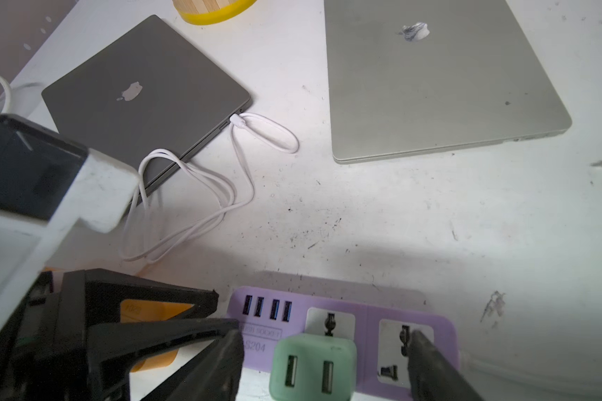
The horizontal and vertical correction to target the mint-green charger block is zero centimetres left and three centimetres down.
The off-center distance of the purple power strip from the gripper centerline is two centimetres right.
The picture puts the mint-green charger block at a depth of twelve centimetres.
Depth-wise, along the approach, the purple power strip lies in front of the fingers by five centimetres.
